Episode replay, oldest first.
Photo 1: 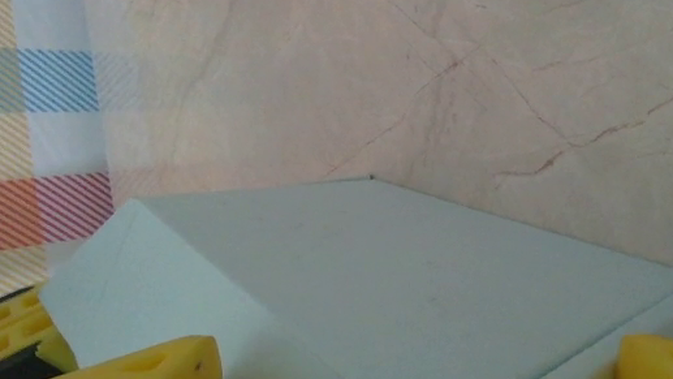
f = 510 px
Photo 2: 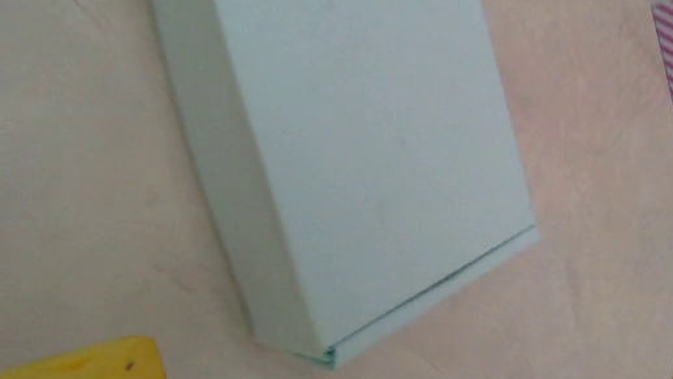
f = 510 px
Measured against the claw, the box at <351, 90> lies left.
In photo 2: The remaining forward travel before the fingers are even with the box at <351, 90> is 74 mm.
